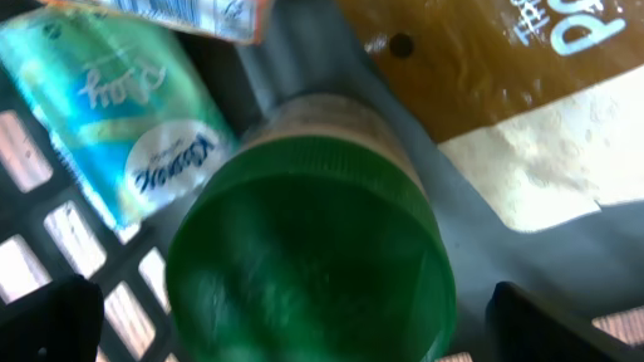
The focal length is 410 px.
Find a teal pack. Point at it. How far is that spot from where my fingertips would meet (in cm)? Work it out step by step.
Where the fingertips would meet: pixel (286, 300), depth: about 9.5 cm
Teal pack: pixel (103, 73), depth: about 13.0 cm
Forward = object depth - fingertip depth = 13.0 - 9.5 = 3.5 cm
Right of the fingertips: about -5.9 cm
Down from the fingertips: about -6.0 cm
Straight-line distance = sqrt(forward^2 + right^2 + down^2) = sqrt(3.5^2 + (-5.9)^2 + (-6.0)^2) = 9.1 cm
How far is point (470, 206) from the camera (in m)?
0.166
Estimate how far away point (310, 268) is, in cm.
8.0
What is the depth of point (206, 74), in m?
0.164
